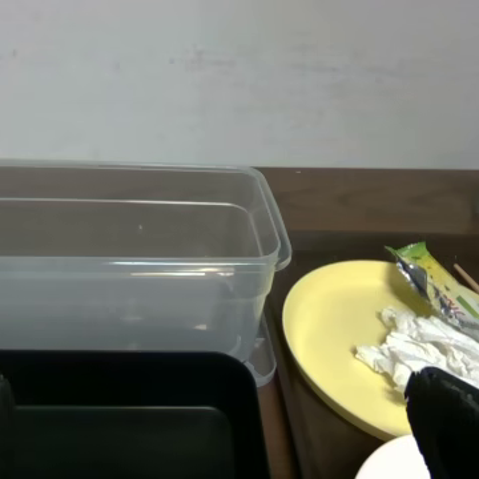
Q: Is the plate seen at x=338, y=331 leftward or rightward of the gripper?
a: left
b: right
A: b
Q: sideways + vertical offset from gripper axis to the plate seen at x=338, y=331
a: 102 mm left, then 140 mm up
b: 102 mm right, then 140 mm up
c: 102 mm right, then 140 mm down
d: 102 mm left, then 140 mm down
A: c
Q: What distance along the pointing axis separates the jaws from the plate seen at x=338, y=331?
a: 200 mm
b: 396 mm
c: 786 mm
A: a
